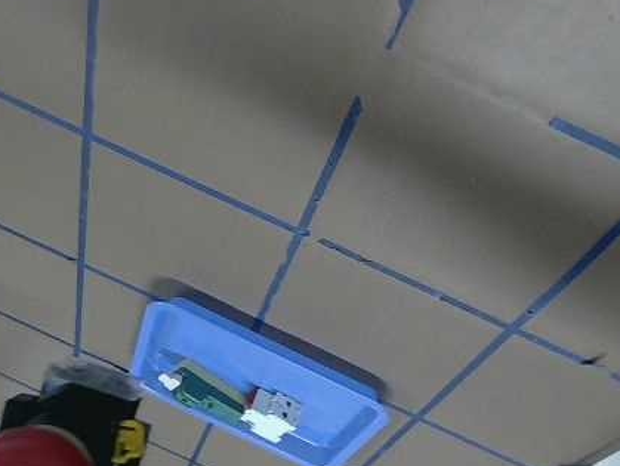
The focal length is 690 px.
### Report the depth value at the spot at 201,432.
45.0 in

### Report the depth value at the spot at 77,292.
36.9 in

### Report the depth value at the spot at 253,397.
38.1 in

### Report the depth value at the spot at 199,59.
23.1 in

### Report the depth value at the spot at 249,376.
37.4 in

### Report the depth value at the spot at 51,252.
34.9 in

